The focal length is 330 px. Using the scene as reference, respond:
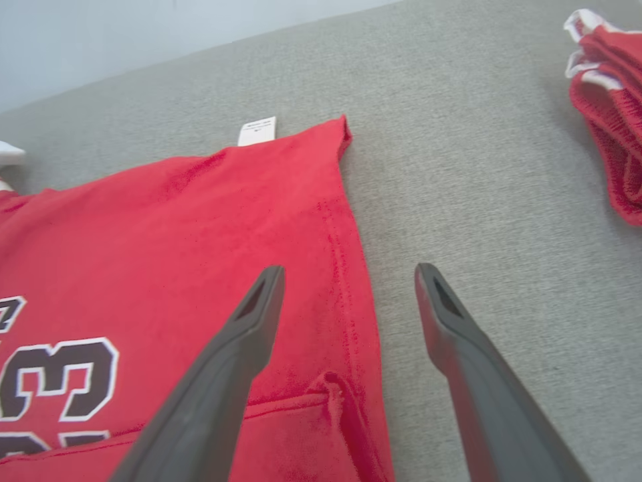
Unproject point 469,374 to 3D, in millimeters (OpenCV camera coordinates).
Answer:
(32, 29, 66)

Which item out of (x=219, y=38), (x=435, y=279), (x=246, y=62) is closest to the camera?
(x=435, y=279)

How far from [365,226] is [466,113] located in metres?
0.114

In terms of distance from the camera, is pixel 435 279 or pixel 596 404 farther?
pixel 596 404

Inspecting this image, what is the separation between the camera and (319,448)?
14.1 centimetres

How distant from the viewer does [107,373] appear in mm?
188

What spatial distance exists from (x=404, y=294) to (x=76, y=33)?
568 mm

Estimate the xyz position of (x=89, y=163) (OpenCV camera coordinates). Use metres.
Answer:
(-0.181, -0.061, 0.282)

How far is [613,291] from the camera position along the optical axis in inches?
5.98

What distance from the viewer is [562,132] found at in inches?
8.02

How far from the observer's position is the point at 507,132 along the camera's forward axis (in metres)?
0.211

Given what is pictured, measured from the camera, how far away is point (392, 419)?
0.151 m

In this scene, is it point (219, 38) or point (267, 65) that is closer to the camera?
point (267, 65)

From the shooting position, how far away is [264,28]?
1.605 feet

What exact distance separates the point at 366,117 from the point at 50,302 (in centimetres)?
24.0

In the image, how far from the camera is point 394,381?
15.8 centimetres

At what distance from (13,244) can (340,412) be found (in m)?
0.250

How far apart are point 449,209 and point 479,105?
9.3cm

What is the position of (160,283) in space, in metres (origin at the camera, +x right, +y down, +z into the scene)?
(-0.094, 0.025, 0.204)

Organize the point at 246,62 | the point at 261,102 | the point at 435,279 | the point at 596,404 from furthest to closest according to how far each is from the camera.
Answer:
the point at 246,62
the point at 261,102
the point at 596,404
the point at 435,279

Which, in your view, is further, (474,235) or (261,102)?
(261,102)

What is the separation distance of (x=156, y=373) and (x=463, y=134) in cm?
23.5

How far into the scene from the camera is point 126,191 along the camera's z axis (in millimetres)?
238
